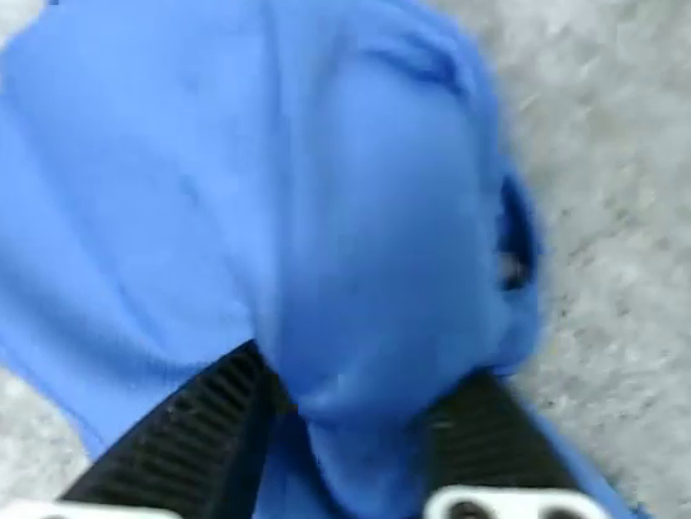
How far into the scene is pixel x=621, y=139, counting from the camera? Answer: about 105 mm
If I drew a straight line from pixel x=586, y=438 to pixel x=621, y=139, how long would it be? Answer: about 75 mm
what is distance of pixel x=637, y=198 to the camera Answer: about 109 mm
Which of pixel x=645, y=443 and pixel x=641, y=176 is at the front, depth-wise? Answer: pixel x=641, y=176
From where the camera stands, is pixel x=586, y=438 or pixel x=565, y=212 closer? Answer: pixel x=565, y=212
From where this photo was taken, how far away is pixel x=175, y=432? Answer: about 92 mm
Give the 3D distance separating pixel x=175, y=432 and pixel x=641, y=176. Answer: about 94 mm
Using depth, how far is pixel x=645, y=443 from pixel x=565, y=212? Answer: about 68 mm
